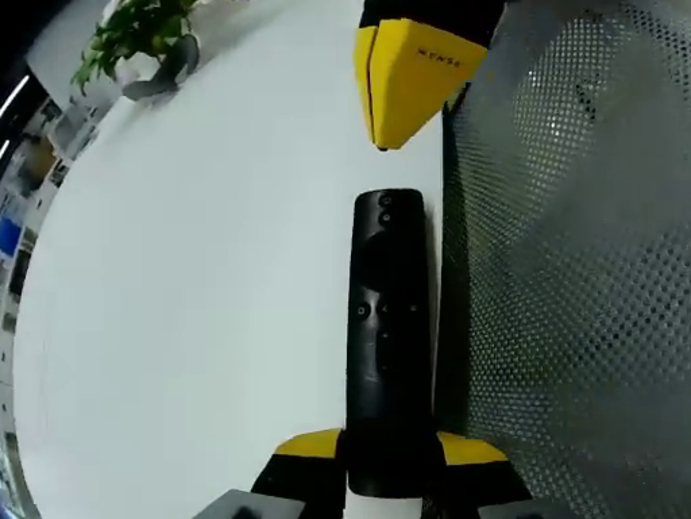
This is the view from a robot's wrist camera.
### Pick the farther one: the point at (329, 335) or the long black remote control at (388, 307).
point at (329, 335)

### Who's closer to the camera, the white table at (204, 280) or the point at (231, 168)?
white table at (204, 280)

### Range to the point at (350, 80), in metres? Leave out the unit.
0.241

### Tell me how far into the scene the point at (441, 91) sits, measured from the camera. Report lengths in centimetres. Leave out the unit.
7.6

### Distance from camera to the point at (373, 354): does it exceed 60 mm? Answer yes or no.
Yes

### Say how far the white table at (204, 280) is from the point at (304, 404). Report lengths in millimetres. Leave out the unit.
108

